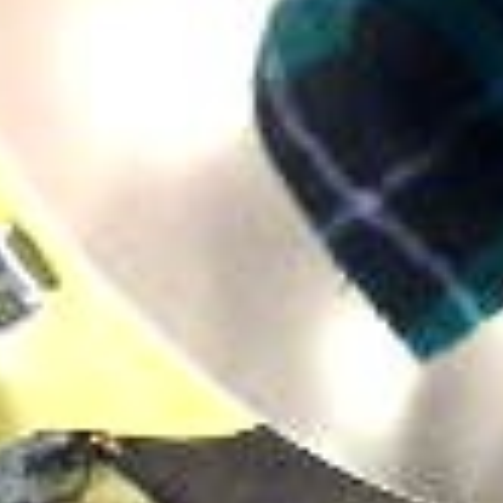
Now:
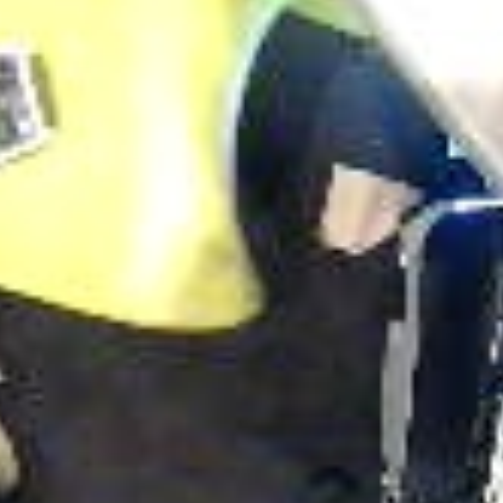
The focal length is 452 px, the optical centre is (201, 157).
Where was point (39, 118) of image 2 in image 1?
[37, 287]
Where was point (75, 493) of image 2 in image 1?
out of view
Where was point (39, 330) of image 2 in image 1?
hidden
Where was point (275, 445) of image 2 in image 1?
hidden
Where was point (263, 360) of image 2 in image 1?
hidden
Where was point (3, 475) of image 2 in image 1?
out of view
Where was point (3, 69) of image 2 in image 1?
out of view
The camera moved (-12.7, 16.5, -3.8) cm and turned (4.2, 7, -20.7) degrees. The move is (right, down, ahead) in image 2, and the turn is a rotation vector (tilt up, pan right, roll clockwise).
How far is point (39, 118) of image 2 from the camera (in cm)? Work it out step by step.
Match in image 1: (37, 287)
Lens distortion: too large to triangulate
Depth ≈ 55.5 cm
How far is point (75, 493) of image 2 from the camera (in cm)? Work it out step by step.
Match in image 1: out of view, so can't triangulate
Depth ≈ 107.5 cm
